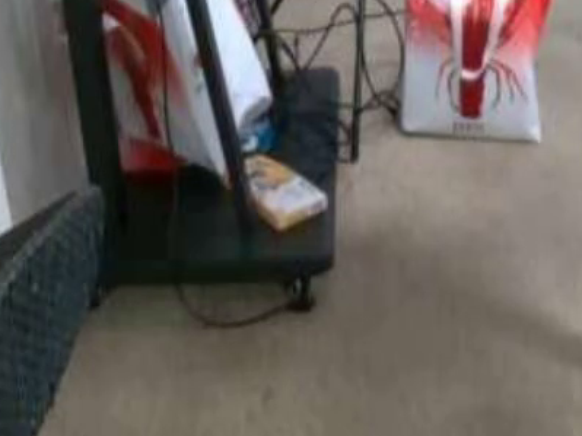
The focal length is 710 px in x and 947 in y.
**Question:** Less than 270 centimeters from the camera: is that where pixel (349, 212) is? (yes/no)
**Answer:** Yes

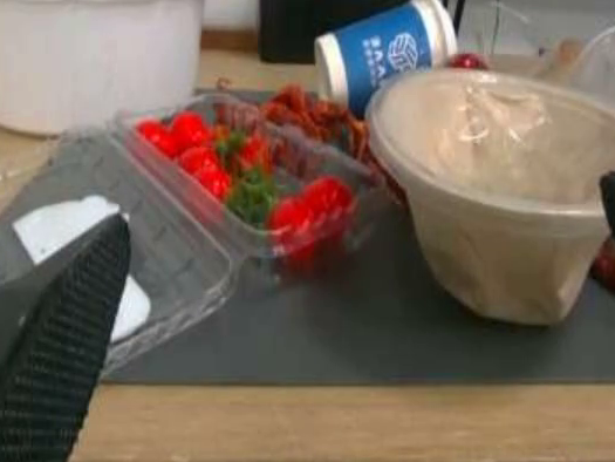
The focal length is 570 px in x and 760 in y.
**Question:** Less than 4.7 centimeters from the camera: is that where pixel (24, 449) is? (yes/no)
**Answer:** No

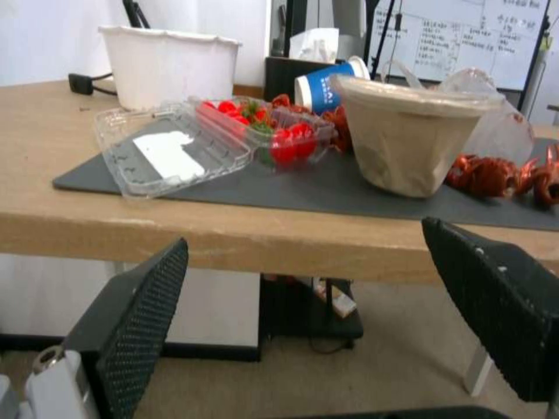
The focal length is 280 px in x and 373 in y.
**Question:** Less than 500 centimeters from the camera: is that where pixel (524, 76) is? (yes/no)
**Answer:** Yes

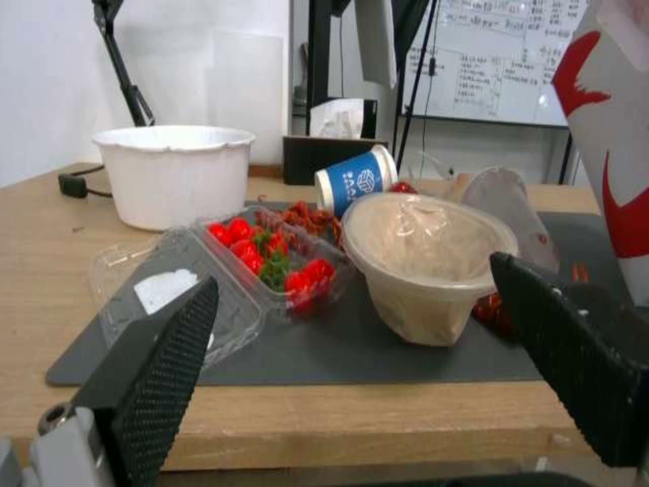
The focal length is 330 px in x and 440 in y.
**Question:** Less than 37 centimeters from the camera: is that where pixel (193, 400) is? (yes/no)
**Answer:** Yes

